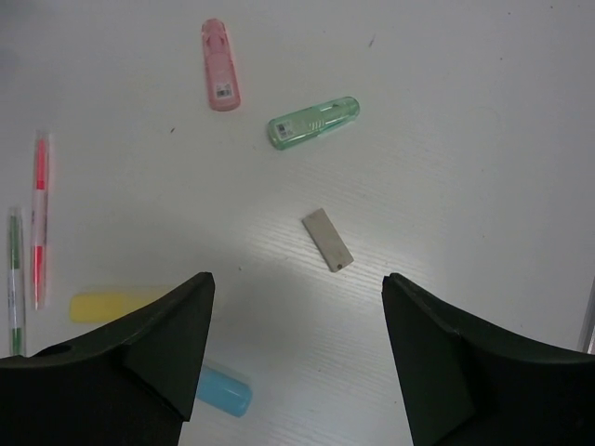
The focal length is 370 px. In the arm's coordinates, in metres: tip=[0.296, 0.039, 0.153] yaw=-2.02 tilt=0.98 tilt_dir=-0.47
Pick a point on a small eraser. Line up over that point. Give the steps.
Small eraser: at (321, 229)
Spot straight below the gripper: (291, 277)
Gap right in the image: about 0.026 m
Gap up in the image: about 0.040 m
Image right, in the arm's axes = (cos(yaw), sin(yaw)) = (cos(-2.02), sin(-2.02)) = (-0.434, -0.901)
Image up, in the arm's axes = (-sin(yaw), cos(yaw)) = (0.901, -0.434)
Move = gap right * image right + gap up * image up = 0.026 * (-0.434, -0.901) + 0.040 * (0.901, -0.434) = (0.025, -0.041) m
Target = tip + move = (0.296, 0.039) + (0.025, -0.041) = (0.321, -0.002) m
Distance to move = sqrt(0.025^2 + (-0.041)^2) = 0.048 m
Lined up before moving (within 0.02 m)? 0.048 >= 0.02, so no
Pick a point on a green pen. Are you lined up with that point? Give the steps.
Green pen: at (290, 129)
Spot straight below the gripper: (291, 277)
Gap right in the image: about 0.000 m
Gap up in the image: about 0.127 m
Image right, in the arm's axes = (cos(yaw), sin(yaw)) = (cos(-2.02), sin(-2.02)) = (-0.434, -0.901)
Image up, in the arm's axes = (-sin(yaw), cos(yaw)) = (0.901, -0.434)
Move = gap right * image right + gap up * image up = 0.000 * (-0.434, -0.901) + 0.127 * (0.901, -0.434) = (0.114, -0.055) m
Target = tip + move = (0.296, 0.039) + (0.114, -0.055) = (0.410, -0.016) m
Distance to move = sqrt(0.114^2 + (-0.055)^2) = 0.127 m
Lined up (within 0.02 m)? 0.127 >= 0.02, so no
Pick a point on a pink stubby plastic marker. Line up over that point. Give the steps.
Pink stubby plastic marker: at (221, 79)
Spot straight below the gripper: (291, 277)
Gap right in the image: about -0.061 m
Gap up in the image: about 0.172 m
Image right, in the arm's axes = (cos(yaw), sin(yaw)) = (cos(-2.02), sin(-2.02)) = (-0.434, -0.901)
Image up, in the arm's axes = (-sin(yaw), cos(yaw)) = (0.901, -0.434)
Move = gap right * image right + gap up * image up = -0.061 * (-0.434, -0.901) + 0.172 * (0.901, -0.434) = (0.181, -0.020) m
Target = tip + move = (0.296, 0.039) + (0.181, -0.020) = (0.477, 0.019) m
Distance to move = sqrt(0.181^2 + (-0.020)^2) = 0.182 m
Lined up before moving (within 0.02 m)? 0.182 >= 0.02, so no
